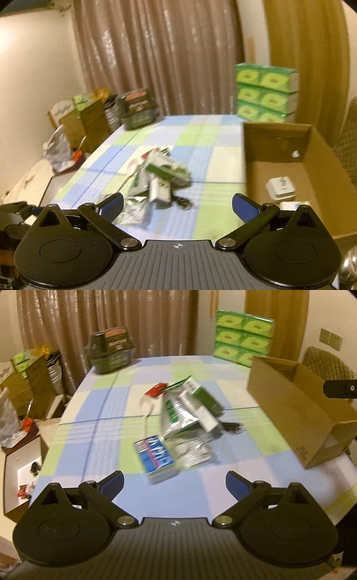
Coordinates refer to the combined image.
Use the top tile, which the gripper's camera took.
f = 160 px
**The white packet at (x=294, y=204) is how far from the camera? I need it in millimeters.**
280 mm, roughly.

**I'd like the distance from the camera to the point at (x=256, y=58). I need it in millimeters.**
The camera is 794 mm from the point at (x=256, y=58).

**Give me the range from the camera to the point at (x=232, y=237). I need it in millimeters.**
Estimated at 60 mm.

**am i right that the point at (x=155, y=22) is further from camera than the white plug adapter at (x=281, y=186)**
Yes

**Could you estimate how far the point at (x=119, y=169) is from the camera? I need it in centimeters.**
Somewhere near 54.3 cm.

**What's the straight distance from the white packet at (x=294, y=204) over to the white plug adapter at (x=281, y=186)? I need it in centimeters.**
Estimated: 5.7 cm.

